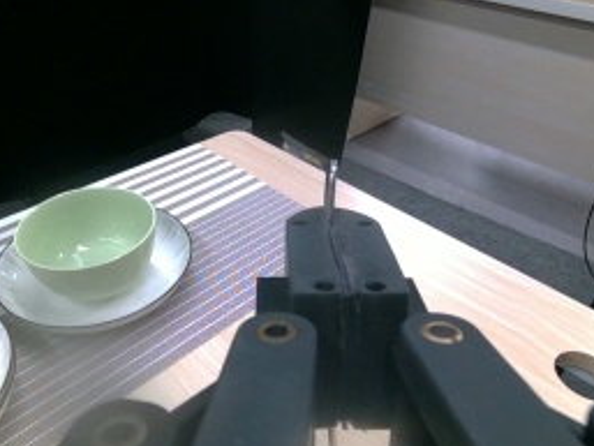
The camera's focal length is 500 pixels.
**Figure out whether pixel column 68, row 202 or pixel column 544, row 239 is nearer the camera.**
pixel column 68, row 202

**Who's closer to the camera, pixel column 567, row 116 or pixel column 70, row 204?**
pixel column 70, row 204

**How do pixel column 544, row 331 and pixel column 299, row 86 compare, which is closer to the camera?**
pixel column 544, row 331

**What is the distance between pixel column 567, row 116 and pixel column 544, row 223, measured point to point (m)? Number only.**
0.41

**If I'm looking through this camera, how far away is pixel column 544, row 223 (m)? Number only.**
1.71

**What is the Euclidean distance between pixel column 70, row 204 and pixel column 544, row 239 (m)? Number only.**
1.59

